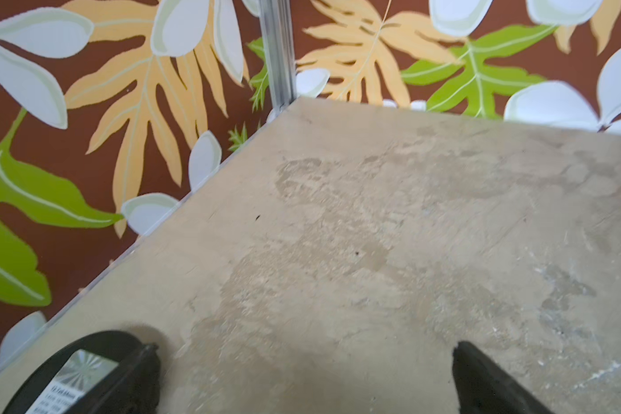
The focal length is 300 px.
**Question:** to get to the black round disc at pixel (69, 391), which way does the gripper go and how far on each axis
Measure in metres.
**Answer:** left by 0.140, then down by 0.089, then forward by 0.044

